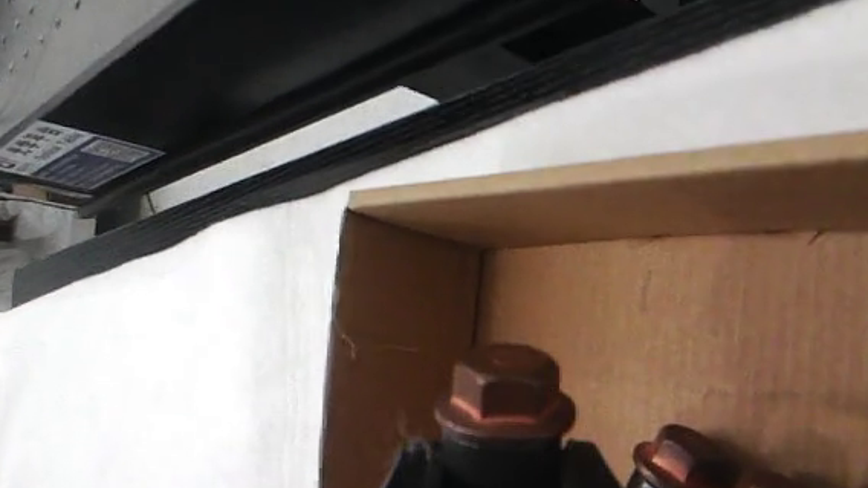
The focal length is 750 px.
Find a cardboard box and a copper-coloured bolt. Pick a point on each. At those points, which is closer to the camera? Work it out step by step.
Cardboard box: at (772, 296), depth ≈ 15.3 cm
Copper-coloured bolt: at (508, 398), depth ≈ 10.1 cm
Comparison: 10.1 < 15.3
Answer: copper-coloured bolt
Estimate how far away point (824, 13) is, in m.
0.16
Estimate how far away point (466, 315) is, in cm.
19.9
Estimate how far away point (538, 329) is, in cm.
19.3
